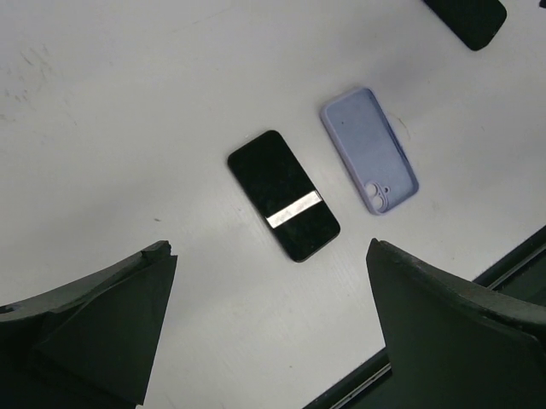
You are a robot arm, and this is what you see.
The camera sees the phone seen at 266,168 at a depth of 38.0 centimeters.
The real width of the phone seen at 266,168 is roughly 7.1 centimeters.
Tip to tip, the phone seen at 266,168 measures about 14.6 centimeters.
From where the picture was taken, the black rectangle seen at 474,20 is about 44.7 centimeters away.
